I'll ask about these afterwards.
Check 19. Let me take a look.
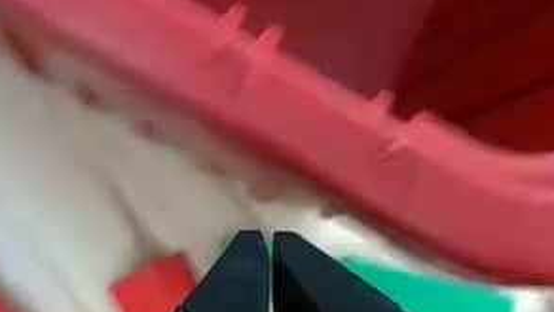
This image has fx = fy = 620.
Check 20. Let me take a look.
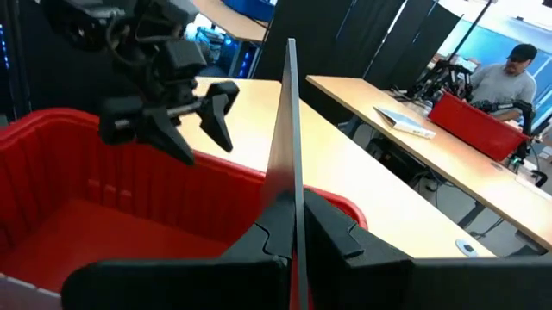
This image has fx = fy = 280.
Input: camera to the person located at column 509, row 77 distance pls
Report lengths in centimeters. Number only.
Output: 253.1
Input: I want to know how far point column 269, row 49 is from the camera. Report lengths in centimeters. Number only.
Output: 188.8
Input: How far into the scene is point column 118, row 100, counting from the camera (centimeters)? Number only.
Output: 31.0
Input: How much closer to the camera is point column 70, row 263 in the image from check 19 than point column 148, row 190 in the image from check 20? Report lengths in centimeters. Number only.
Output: 24.8
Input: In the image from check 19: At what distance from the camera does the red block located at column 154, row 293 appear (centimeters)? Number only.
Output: 28.6
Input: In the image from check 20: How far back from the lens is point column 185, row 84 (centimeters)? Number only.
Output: 37.1
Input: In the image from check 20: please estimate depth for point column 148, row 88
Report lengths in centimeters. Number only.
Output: 35.9
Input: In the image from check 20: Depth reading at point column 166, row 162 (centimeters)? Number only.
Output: 49.3
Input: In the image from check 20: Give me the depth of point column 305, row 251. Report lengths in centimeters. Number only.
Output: 8.6
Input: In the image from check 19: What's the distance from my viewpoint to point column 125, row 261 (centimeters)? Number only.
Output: 29.3
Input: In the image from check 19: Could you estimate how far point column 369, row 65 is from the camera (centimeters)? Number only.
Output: 32.3
